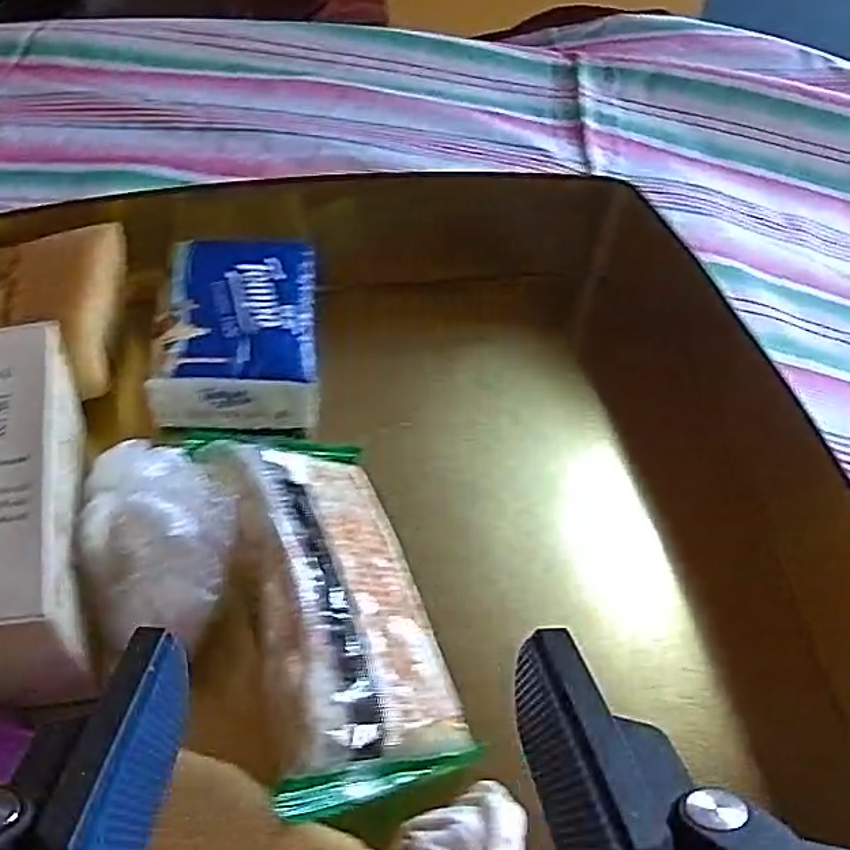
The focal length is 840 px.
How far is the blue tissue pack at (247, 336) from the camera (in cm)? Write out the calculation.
Physical size: about 5.1 cm
Opposite edges: (159, 335), (316, 338)
Apparent size = sqrt((316 - 159)^2 + (338 - 335)^2) = 157 px
Depth = focal length * physical size / apparent size = 840 * 5.1 / 157 = 27.3 cm
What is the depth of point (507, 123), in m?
0.454
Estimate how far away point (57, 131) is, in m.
0.413
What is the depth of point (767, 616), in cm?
25.2
